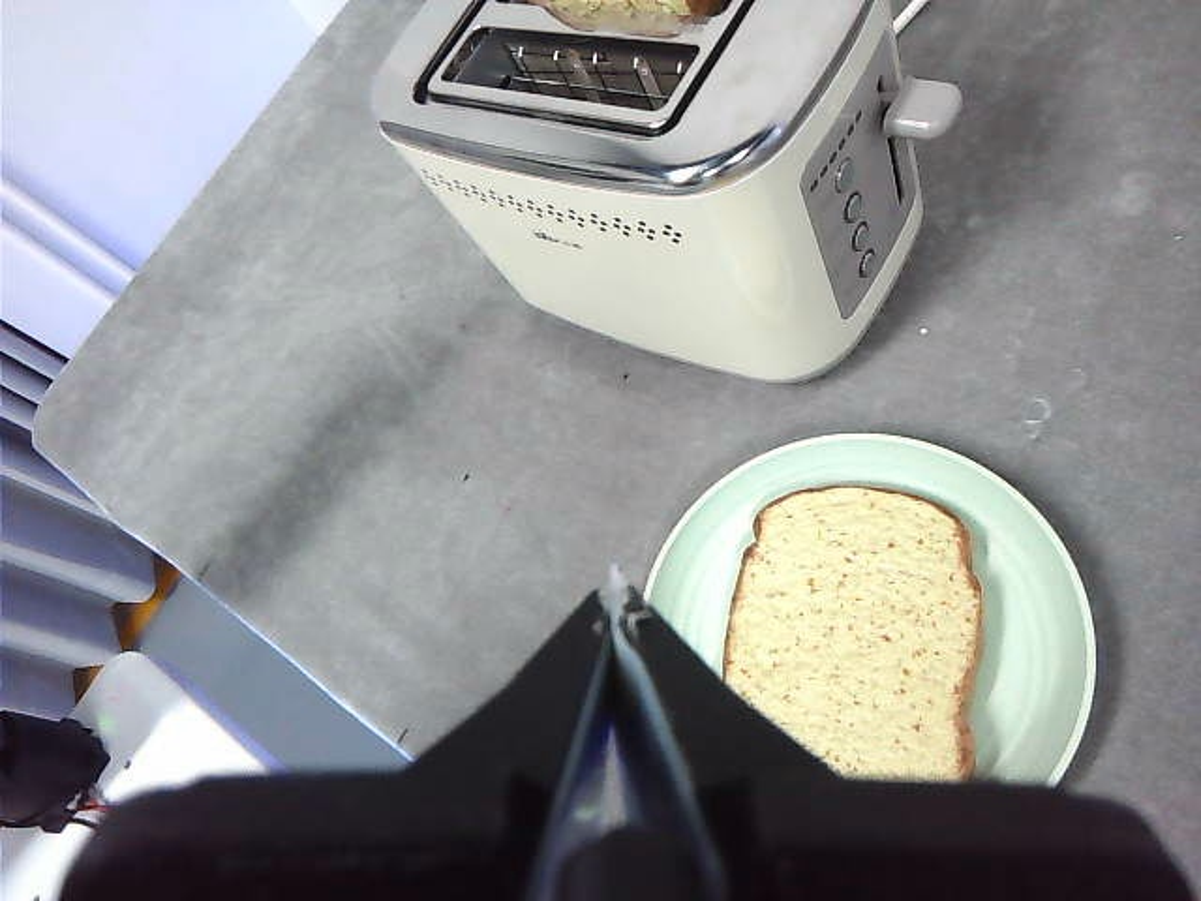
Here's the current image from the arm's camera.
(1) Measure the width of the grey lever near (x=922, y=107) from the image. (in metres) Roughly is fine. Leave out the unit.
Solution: 0.03
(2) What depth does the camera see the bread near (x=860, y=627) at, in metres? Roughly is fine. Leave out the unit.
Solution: 0.39
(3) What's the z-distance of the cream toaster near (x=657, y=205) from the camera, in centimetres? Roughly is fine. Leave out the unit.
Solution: 36
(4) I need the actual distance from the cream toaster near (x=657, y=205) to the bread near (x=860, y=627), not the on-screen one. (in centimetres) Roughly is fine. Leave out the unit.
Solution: 21
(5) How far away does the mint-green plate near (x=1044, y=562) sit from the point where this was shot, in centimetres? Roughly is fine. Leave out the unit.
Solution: 37
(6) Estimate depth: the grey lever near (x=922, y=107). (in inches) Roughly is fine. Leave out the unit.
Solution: 15
